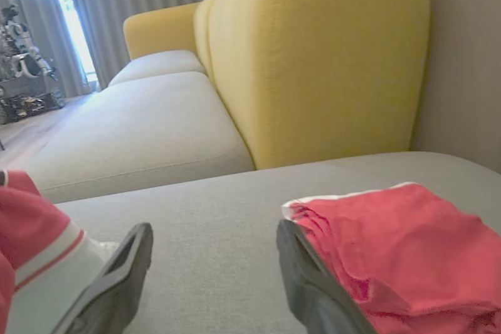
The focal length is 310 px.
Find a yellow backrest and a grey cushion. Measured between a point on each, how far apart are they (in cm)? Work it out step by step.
Yellow backrest: pixel (311, 32), depth ~ 49.9 cm
Grey cushion: pixel (150, 137), depth ~ 73.6 cm
Difference across the image ~ 33.2 cm
Depth difference = 73.6 - 49.9 = 23.7 cm
Straight-line distance = sqrt(difference across the image**2 + depth difference**2) = sqrt(33.2**2 + 23.7**2) = 40.8 cm
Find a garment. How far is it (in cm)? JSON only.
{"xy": [448, 287], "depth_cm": 20.1}
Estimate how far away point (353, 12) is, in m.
0.486
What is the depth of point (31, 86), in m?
3.086
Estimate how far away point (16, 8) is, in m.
2.951
